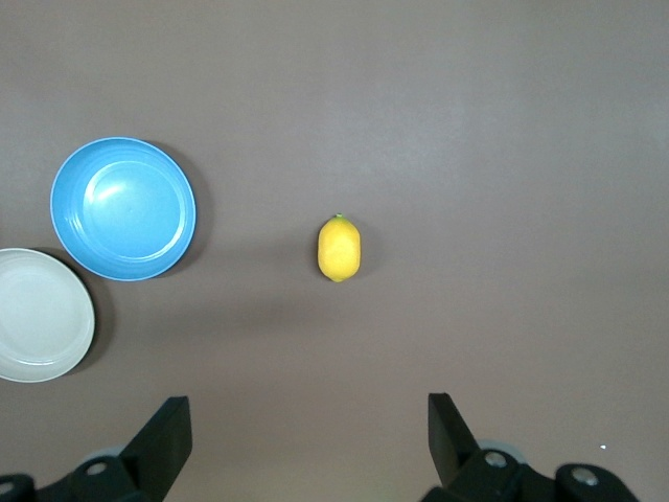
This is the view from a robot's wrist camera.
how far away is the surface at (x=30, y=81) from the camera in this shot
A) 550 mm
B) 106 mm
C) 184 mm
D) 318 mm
A
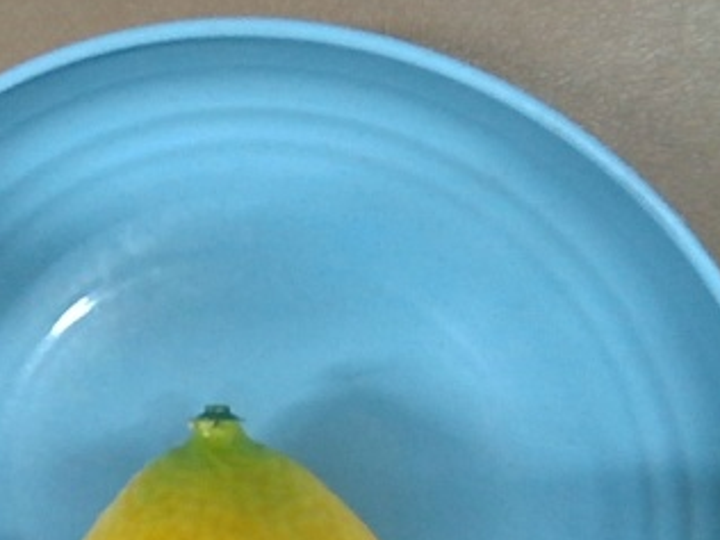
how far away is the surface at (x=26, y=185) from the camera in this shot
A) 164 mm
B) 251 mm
A
